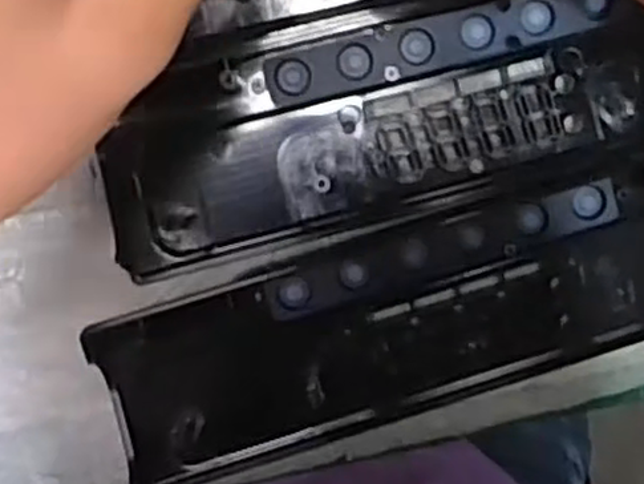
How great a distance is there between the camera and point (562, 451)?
55.2 cm

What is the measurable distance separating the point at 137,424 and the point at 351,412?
0.074 meters

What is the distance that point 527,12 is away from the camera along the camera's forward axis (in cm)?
30.3

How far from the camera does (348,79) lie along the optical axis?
1.002ft

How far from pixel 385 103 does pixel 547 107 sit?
5.8cm

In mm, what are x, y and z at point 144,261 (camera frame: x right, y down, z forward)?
(-59, 6, 308)

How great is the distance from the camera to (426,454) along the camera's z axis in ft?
1.502

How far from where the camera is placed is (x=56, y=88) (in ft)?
0.507

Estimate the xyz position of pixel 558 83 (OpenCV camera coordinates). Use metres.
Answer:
(0.084, -0.056, 0.309)

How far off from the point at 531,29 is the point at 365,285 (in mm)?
107

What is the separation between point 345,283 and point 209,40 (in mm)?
96

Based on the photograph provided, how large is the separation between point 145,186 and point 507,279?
0.132 m

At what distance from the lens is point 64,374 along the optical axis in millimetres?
321

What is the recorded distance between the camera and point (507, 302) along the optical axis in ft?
1.064

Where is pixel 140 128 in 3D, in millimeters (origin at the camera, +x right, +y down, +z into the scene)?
(-60, -38, 303)

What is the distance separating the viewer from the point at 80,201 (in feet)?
1.019

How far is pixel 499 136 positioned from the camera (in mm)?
311

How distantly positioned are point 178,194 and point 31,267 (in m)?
0.055
